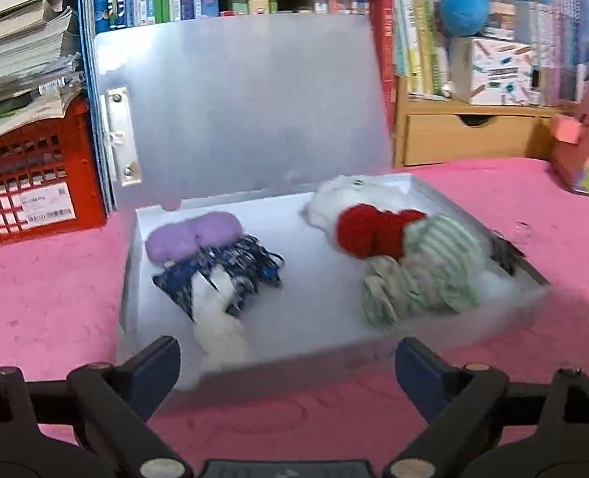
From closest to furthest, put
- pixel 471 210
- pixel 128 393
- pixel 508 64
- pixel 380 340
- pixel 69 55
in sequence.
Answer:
pixel 128 393 → pixel 380 340 → pixel 69 55 → pixel 471 210 → pixel 508 64

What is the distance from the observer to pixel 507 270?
315mm

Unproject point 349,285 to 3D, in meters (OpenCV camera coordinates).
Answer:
(0.043, 0.036, 0.330)

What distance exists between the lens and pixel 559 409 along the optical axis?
0.226 feet

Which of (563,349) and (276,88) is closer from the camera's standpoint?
(563,349)

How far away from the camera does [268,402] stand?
23.4cm

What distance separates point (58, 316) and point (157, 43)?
276 mm

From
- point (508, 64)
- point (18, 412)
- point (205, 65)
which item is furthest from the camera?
point (508, 64)

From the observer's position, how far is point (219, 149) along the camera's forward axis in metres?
0.426

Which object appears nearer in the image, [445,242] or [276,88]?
[445,242]

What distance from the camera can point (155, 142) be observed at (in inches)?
15.59

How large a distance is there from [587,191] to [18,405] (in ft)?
2.091

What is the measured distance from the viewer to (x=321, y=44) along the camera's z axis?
0.443 m

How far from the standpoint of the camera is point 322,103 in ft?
1.503

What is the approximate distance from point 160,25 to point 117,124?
0.111 m

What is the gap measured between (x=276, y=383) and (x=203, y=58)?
1.077 feet

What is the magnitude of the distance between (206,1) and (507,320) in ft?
1.384

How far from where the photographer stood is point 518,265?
30.3 centimetres

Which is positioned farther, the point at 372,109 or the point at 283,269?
the point at 372,109

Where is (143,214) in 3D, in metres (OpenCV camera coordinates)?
(-0.145, -0.024, 0.388)

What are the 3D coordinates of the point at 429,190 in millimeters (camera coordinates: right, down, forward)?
(140, -51, 421)

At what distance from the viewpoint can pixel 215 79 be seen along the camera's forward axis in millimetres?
411

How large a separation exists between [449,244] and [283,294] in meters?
0.129
